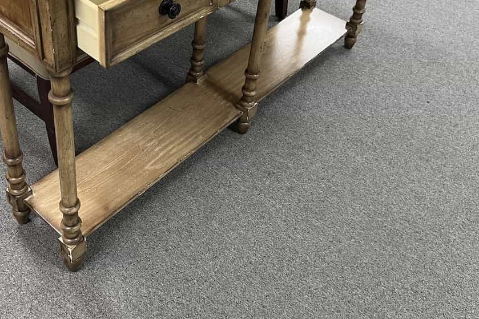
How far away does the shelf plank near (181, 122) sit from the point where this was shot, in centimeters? 295.3
